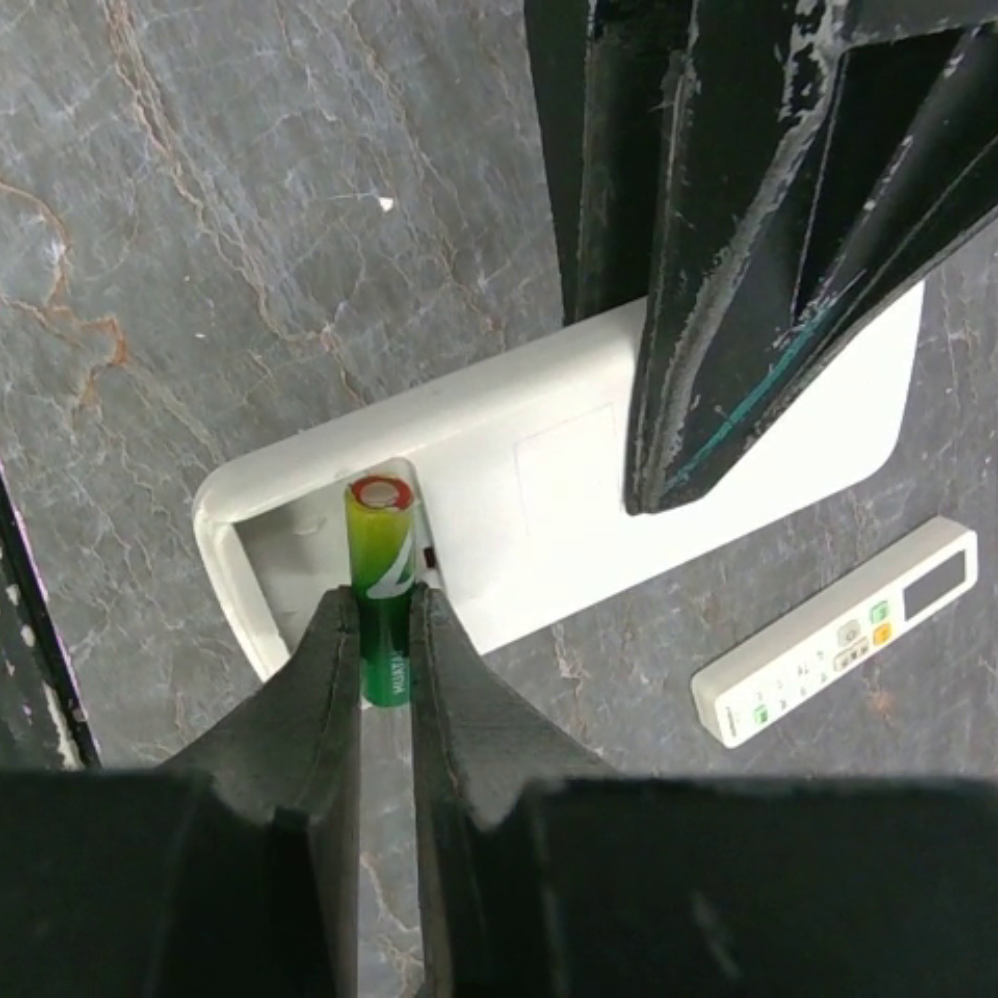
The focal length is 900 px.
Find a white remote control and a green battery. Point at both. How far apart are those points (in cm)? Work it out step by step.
White remote control: pixel (772, 674), depth: about 39.1 cm
Green battery: pixel (379, 497), depth: about 13.1 cm
Difference in the image plane: about 18.3 cm
Depth difference = 39.1 - 13.1 = 26.0 cm
Straight-line distance = sqrt(difference in the image plane^2 + depth difference^2) = sqrt(18.3^2 + 26.0^2) = 31.8 cm
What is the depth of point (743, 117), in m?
0.104
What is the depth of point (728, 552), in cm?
37.8
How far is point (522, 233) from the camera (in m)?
0.284
